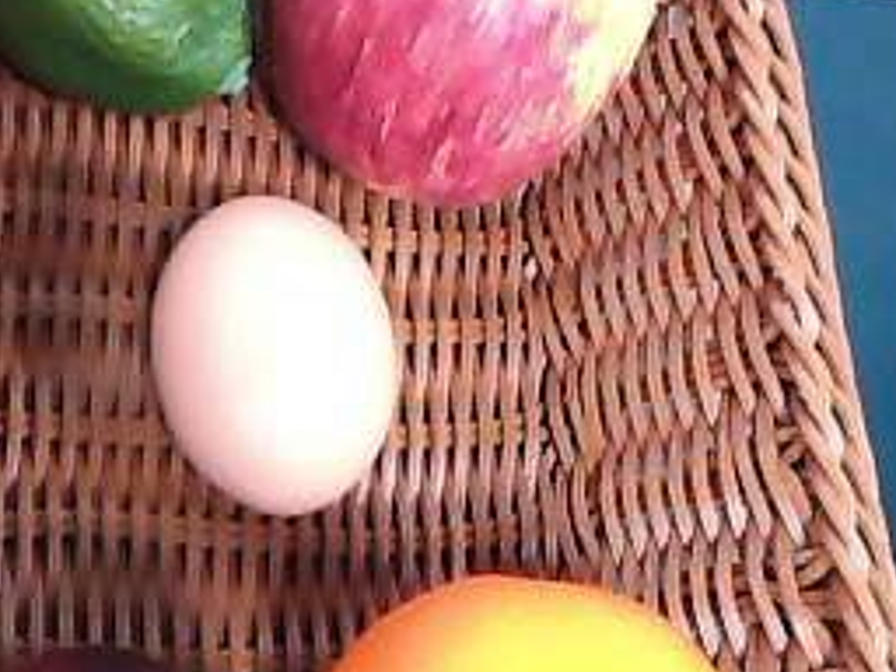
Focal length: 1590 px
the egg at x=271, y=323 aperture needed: 44mm
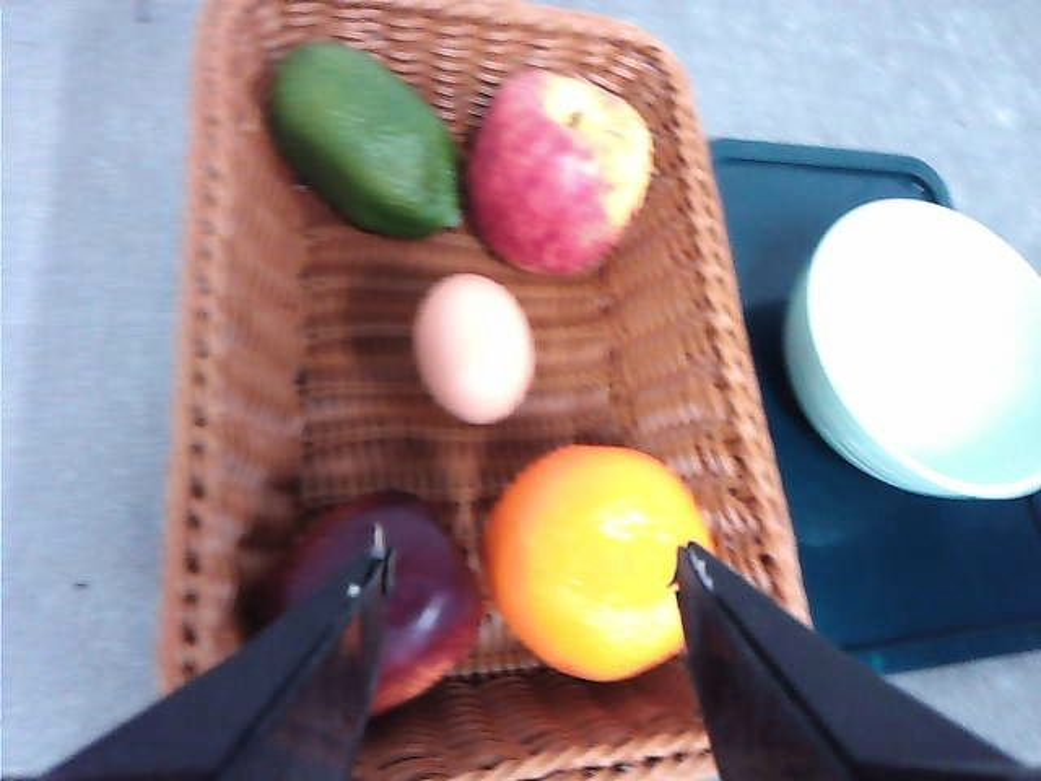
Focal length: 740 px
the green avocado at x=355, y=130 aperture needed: 54mm
